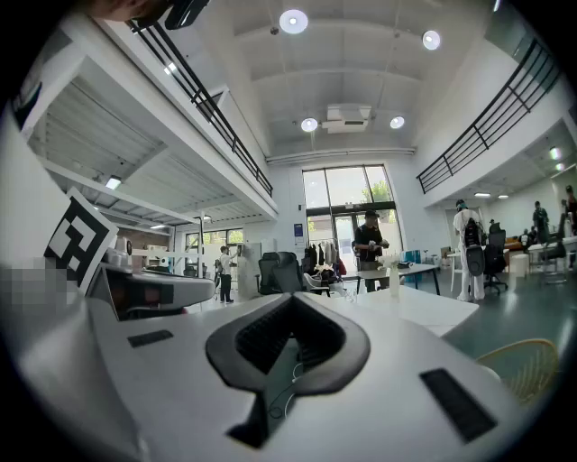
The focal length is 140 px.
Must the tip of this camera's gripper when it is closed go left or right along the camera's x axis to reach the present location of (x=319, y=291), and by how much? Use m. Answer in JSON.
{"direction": "right", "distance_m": 0.357}

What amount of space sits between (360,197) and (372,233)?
121.71 inches

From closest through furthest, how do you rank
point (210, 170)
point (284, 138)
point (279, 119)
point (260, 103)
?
1. point (210, 170)
2. point (260, 103)
3. point (279, 119)
4. point (284, 138)

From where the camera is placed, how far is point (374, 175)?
4.861m

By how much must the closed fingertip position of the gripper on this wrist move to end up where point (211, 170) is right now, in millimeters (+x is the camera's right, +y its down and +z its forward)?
(-1215, -931, 1660)

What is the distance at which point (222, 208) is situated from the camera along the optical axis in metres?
3.941

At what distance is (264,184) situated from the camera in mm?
4537

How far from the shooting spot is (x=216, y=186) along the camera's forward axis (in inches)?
105.10

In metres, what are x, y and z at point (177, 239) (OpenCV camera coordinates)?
(-5.459, 0.518, 5.261)

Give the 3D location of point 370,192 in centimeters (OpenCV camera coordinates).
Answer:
(297.3, -138.6, 473.4)

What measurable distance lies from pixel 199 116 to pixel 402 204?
6.035 meters

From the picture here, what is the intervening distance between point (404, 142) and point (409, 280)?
5570 mm

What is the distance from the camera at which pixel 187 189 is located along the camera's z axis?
2571mm

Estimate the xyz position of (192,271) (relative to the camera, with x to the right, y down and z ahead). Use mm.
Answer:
(-3839, 1628, 4379)

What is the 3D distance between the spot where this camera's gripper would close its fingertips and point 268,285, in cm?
283.9

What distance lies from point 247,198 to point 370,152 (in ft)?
16.175

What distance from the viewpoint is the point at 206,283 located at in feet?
0.471

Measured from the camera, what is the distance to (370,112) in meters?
3.561

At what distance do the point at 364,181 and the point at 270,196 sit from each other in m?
3.753

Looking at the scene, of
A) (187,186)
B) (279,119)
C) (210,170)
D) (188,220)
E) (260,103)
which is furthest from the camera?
(279,119)

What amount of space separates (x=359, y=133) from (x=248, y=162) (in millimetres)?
4729

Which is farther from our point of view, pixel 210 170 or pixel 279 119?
pixel 279 119

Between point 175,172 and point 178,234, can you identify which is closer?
point 175,172

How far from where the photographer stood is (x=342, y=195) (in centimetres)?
493.0

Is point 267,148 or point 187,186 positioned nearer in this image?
point 187,186

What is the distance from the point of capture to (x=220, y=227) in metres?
5.144

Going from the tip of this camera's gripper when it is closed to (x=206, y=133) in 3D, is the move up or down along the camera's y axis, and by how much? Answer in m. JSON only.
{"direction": "up", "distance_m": 1.303}
